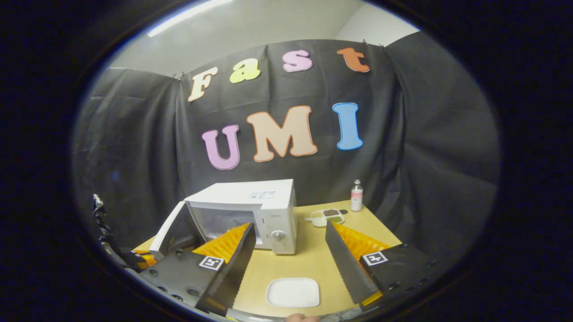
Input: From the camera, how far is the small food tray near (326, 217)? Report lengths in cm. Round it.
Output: 62 cm
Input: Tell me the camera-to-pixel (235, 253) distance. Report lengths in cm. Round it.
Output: 8 cm
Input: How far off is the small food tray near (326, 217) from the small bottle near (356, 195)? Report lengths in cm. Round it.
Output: 19 cm
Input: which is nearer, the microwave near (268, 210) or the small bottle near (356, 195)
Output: the microwave
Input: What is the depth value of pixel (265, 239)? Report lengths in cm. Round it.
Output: 44 cm
